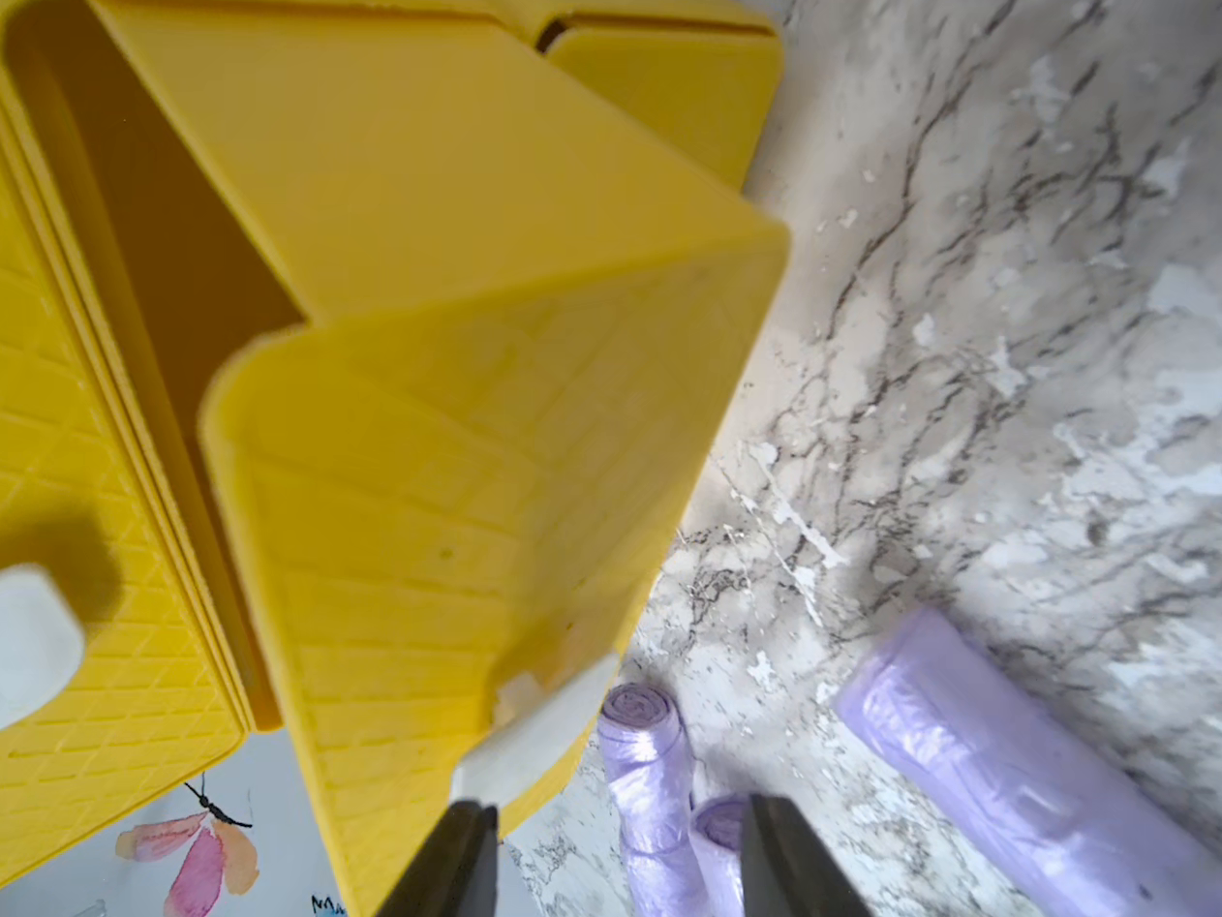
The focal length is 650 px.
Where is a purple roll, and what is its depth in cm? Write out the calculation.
Position in the image: (644, 748)
Opposite edges: (620, 817), (690, 801)
Span in the image = √((690 − 620)² + (817 − 801)²) = 72 px
Actual span ≈ 3.2 cm
Depth = focal length × actual span / span in the image = 650 × 3.2 / 72 = 28.9 cm
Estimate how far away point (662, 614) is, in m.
0.28
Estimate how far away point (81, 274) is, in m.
0.09
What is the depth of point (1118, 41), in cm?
11.3
